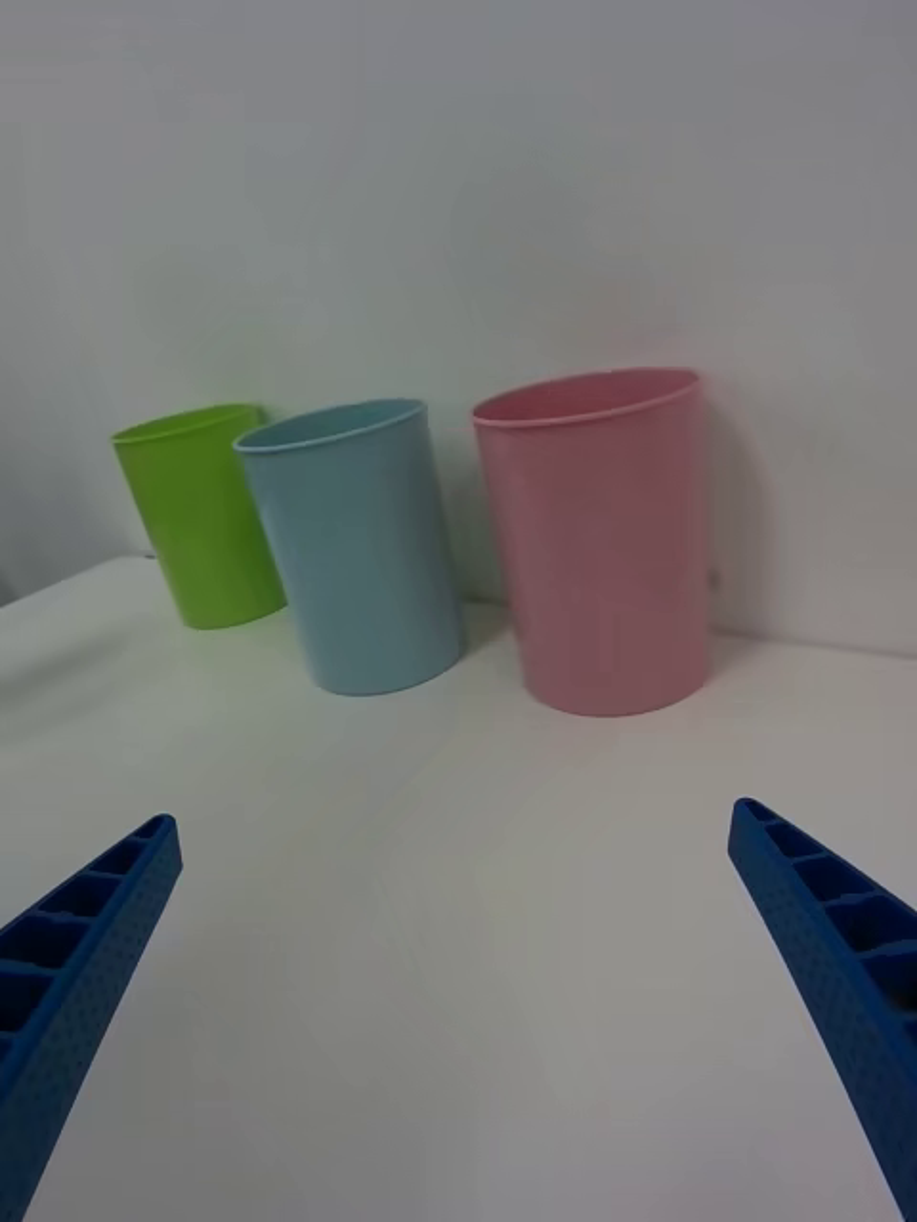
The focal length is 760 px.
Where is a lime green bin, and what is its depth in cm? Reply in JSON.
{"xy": [195, 510], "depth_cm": 75.1}
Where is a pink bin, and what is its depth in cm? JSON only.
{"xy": [598, 547], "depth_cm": 46.7}
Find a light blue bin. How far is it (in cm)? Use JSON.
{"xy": [360, 547], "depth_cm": 56.4}
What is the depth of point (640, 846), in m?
0.421
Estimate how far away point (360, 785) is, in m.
0.524
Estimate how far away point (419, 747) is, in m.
0.553
